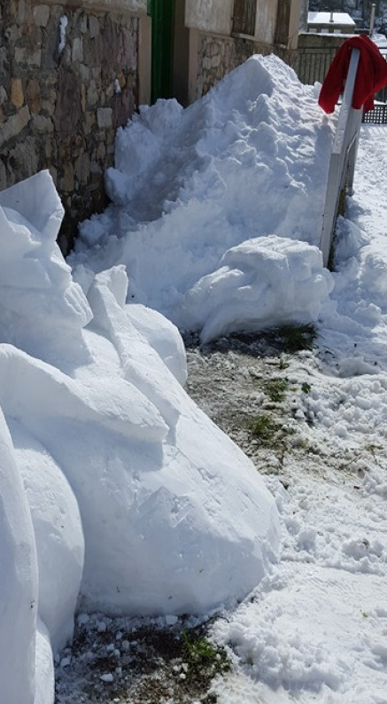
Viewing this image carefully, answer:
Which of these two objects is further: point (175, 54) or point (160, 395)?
point (175, 54)

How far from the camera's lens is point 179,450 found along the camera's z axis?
2511 mm

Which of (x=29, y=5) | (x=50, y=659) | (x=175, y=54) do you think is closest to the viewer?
(x=50, y=659)

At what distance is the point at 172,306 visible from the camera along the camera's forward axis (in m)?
4.88

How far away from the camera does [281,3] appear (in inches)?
474

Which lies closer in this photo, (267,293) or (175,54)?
(267,293)

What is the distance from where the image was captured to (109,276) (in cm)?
317

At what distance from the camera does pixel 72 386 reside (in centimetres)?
217

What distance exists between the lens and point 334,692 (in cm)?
204

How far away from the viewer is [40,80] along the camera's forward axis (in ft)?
14.7

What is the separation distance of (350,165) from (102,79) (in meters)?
3.08

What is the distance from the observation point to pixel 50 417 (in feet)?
7.04

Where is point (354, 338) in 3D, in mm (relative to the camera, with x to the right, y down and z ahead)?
(973, -82, 4784)

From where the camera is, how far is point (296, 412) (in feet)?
12.3

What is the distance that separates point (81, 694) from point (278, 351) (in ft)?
9.17

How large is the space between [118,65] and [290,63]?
29.1ft

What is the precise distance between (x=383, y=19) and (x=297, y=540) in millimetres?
56218

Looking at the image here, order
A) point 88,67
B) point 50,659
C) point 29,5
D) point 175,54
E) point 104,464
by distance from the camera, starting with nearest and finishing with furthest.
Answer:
1. point 50,659
2. point 104,464
3. point 29,5
4. point 88,67
5. point 175,54

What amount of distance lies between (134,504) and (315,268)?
3.12m

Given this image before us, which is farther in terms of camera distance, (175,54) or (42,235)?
(175,54)

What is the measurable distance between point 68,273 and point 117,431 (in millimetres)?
533

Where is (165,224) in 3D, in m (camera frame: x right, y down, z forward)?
(-0.19, -0.83, 5.19)

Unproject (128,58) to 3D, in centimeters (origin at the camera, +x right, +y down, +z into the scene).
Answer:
(-47, -214, 581)
